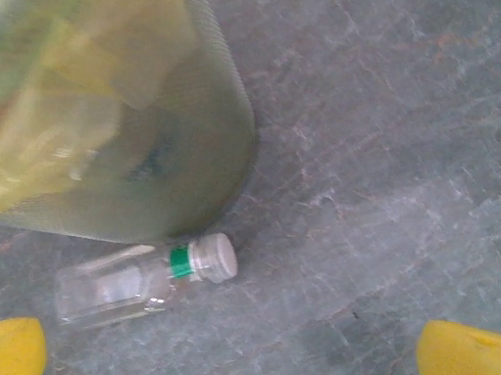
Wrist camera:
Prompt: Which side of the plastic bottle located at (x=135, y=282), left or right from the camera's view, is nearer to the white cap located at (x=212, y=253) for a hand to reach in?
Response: Right

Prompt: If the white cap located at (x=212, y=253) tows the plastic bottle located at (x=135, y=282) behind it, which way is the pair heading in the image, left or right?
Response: Right

